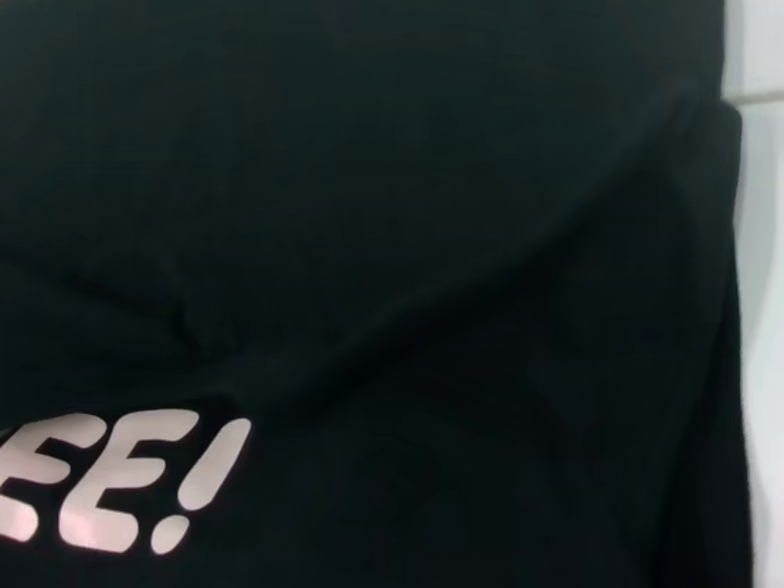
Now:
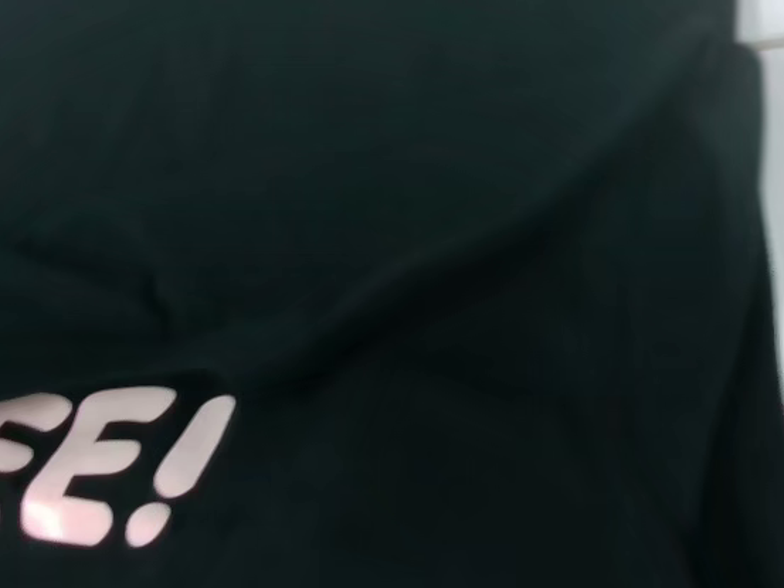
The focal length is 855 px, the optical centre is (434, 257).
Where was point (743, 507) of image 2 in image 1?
[701, 530]
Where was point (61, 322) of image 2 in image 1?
[101, 348]
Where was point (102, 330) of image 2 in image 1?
[137, 357]
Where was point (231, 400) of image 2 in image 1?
[248, 423]
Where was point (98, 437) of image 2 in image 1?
[129, 454]
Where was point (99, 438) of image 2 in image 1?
[130, 455]
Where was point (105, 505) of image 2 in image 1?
[132, 516]
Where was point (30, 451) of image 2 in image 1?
[67, 466]
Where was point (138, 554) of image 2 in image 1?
[159, 561]
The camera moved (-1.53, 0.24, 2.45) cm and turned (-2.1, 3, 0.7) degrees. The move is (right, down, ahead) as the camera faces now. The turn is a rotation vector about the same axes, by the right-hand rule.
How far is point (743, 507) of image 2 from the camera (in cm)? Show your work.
In image 1: (701, 530)
Lens distortion: small
With the camera's turn undone = (701, 530) rotated by (2.1, -3, -0.7) degrees = (653, 489)
Parallax in x = 653 - 743 = -90 px
Pixels from centre = 653 - 434 = 219 px
Depth = (focal length * move right - pixels from centre * move ahead) / parallax = (855 * (-1.53) - 219 * 2.45) / (-90) = (-1308.15 - 536.55) / (-90) = -1844.7 / (-90) = 20.5 cm
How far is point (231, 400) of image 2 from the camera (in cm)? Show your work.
In image 1: (248, 423)
Lens distortion: small
With the camera's turn undone = (248, 423) rotated by (2.1, -3, -0.7) degrees = (204, 395)
Parallax in x = 204 - 231 = -27 px
Pixels from centre = 204 - 434 = -230 px
Depth = (focal length * move right - pixels from centre * move ahead) / parallax = (855 * (-1.53) - (-230) * 2.45) / (-27) = (-1308.15 - (-563.5)) / (-27) = -744.65 / (-27) = 27.6 cm
